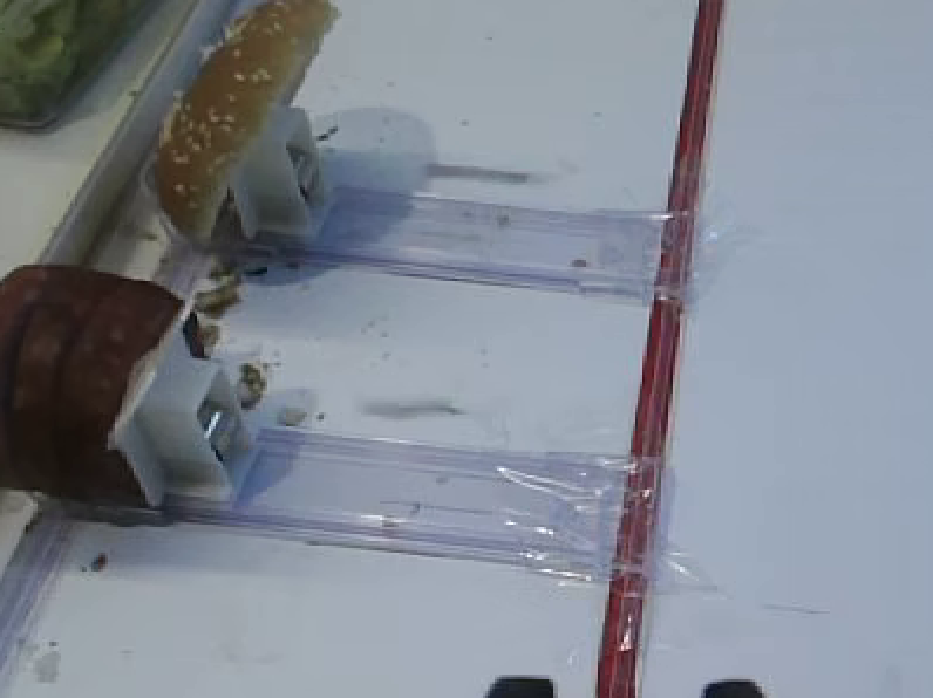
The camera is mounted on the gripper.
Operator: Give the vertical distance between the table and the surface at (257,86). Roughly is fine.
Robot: 3 inches
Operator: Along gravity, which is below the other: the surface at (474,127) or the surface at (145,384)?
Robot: The surface at (474,127)
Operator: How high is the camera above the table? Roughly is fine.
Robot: 11 inches
